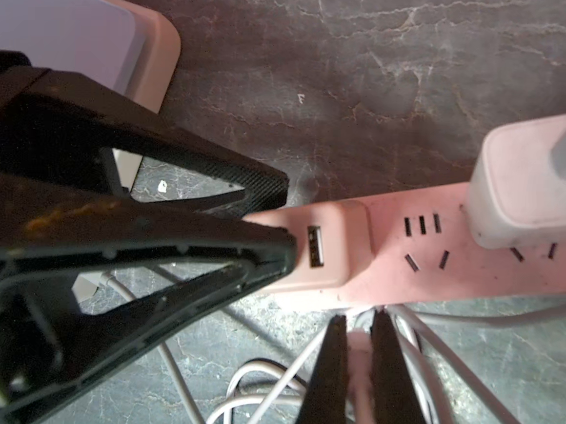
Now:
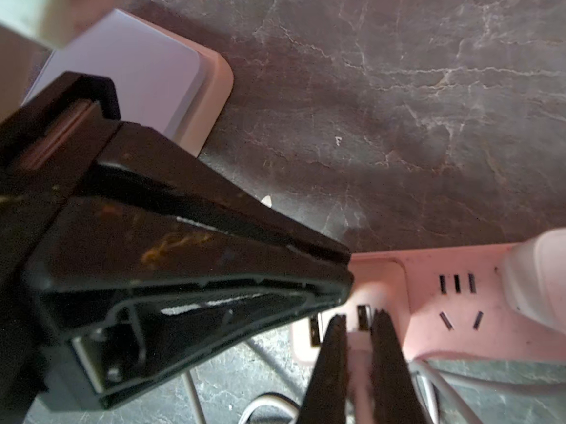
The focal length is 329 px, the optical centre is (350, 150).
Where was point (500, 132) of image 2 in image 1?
[471, 72]
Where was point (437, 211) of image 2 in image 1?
[409, 162]
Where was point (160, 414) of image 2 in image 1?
[149, 392]
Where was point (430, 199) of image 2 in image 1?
[402, 150]
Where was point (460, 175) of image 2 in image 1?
[431, 122]
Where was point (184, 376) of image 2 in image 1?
[168, 353]
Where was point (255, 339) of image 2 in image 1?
[236, 310]
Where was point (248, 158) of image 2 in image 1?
[206, 126]
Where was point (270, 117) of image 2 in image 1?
[225, 79]
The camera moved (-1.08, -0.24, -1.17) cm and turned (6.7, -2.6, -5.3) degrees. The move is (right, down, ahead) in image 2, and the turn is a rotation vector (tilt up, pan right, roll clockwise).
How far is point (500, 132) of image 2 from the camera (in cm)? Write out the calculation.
In image 1: (471, 72)
Lens distortion: small
Without the rotation = (471, 72) rotated by (-6.7, 2.6, 5.3) degrees = (491, 123)
Disparity in x = 491 - 500 = -9 px, too small to triangulate
Depth ≈ 18.4 cm
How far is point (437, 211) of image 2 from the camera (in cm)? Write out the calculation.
In image 1: (409, 162)
Lens distortion: small
Without the rotation = (409, 162) rotated by (-6.7, 2.6, 5.3) degrees = (422, 207)
Disparity in x = 422 - 437 = -15 px
Pixels from centre = 422 - 350 = 72 px
Depth = (focal length × move right - pixels from centre × move ahead) / disparity = (329 × (-1.08) - 72 × (-1.17)) / (-15) = (-355.32 - (-84.24)) / (-15) = -271.08 / (-15) = 18.1 cm
